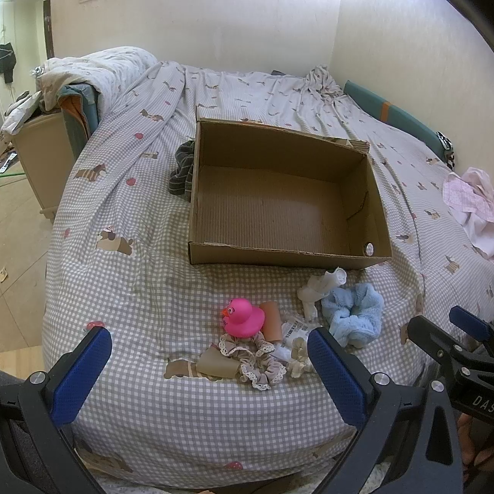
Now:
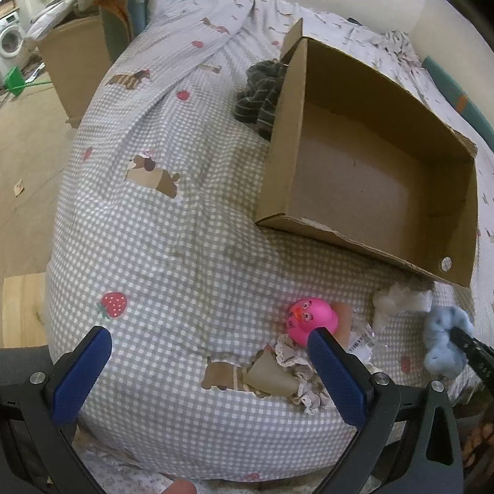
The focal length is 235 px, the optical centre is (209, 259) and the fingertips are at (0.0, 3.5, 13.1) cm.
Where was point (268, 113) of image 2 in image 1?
[191, 183]
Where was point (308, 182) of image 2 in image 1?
[226, 225]
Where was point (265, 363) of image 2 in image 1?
[211, 355]
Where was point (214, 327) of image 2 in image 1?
[167, 333]
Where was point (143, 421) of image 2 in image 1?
[124, 412]
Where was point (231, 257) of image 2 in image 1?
[172, 285]
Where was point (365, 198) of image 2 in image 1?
[277, 225]
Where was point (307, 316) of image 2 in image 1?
[230, 310]
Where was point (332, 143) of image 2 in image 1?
[242, 191]
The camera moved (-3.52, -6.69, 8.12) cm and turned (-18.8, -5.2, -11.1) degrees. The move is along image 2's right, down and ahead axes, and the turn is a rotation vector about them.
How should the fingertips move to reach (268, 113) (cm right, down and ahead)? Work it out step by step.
Match in image 1: (191, 183)
Lens distortion: too large to triangulate
Estimated depth ~ 24.8 cm
Right of the camera ~ 7.4 cm
Down from the camera ~ -18.3 cm
From the fingertips = (right, down, depth) - fingertips = (7.4, -18.3, 24.8) - (0.0, 3.5, 13.1) = (7.4, -21.8, 11.7) cm
If I closed now, would that point be between the fingertips? no
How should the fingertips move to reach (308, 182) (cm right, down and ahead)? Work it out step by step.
Match in image 1: (226, 225)
Lens distortion: too large to triangulate
Estimated depth ~ 23.8 cm
Right of the camera ~ 11.2 cm
Down from the camera ~ -8.6 cm
From the fingertips = (right, down, depth) - fingertips = (11.2, -8.6, 23.8) - (0.0, 3.5, 13.1) = (11.2, -12.1, 10.7) cm
If I closed now, would that point be between the fingertips? no
